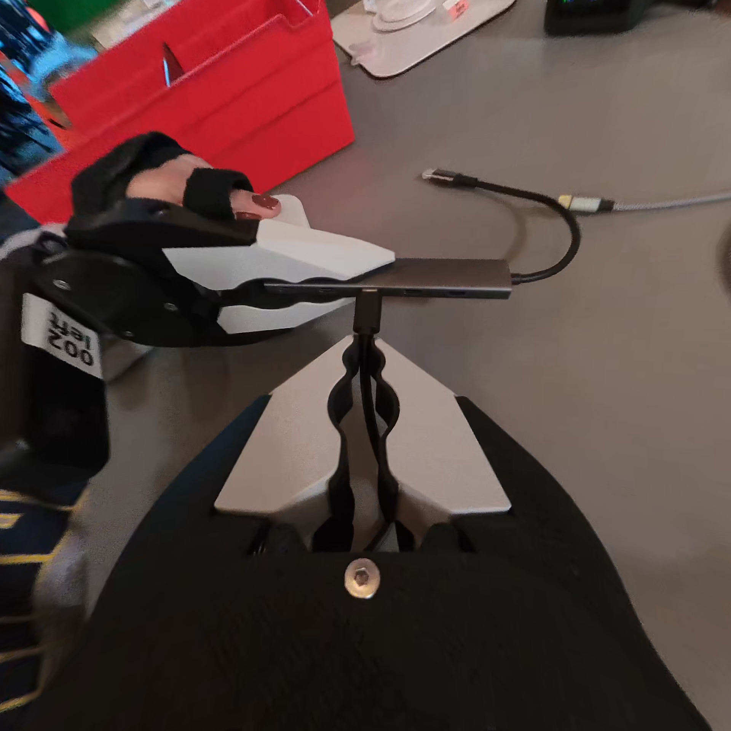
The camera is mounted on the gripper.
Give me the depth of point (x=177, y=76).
Approximately 33.2cm.
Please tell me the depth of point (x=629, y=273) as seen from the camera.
The depth is 17.2cm.
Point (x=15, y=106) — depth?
290.1cm.
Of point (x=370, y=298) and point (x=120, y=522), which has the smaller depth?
Point (x=370, y=298).
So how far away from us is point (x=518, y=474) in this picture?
Roughly 7.1cm.
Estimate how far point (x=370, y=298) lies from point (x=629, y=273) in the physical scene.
Looks like 14.9cm.
